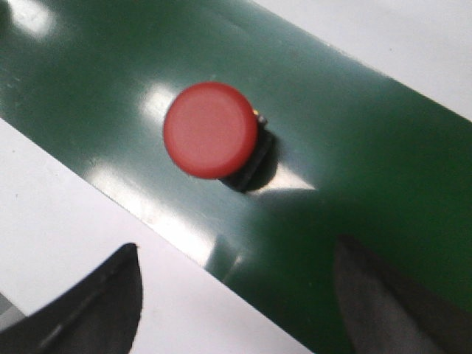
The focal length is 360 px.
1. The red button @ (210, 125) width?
3.8 cm
